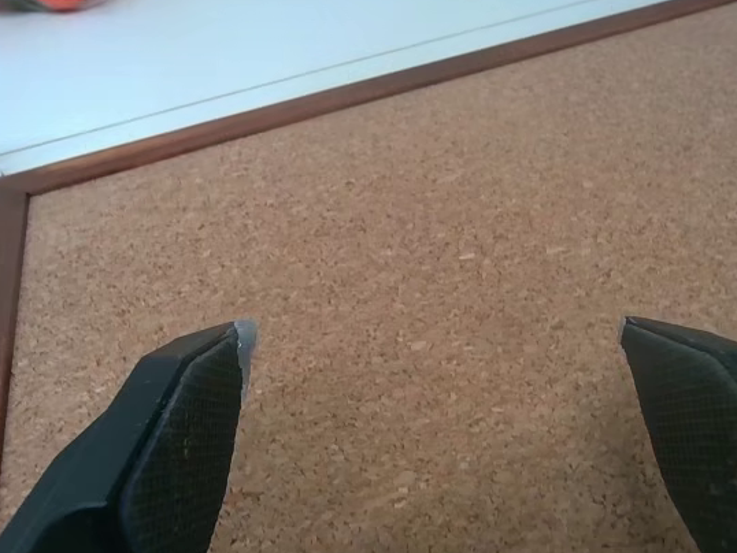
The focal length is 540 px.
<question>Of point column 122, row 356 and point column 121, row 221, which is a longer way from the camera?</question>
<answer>Point column 121, row 221, by depth.</answer>
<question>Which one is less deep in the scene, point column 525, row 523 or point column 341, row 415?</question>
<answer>That's point column 525, row 523.</answer>
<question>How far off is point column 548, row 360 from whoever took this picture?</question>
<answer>Maybe 5.0 in.</answer>
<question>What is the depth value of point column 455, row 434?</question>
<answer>About 4.6 in from the camera.</answer>
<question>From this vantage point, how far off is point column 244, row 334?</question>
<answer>Around 4.1 in.</answer>
